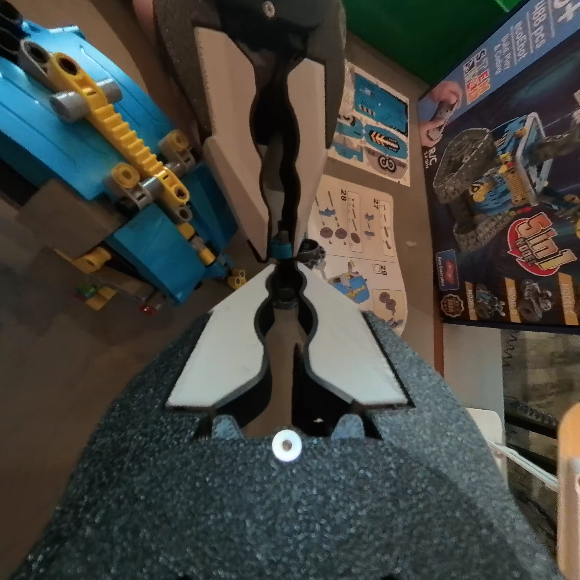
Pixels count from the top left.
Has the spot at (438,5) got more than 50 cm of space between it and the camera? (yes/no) No
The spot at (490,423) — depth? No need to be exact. 37 cm
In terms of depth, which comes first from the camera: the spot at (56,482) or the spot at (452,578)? The spot at (452,578)
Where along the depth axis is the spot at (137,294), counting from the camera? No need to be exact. 12 cm
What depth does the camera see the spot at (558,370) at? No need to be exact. 213 cm
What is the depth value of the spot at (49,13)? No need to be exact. 17 cm
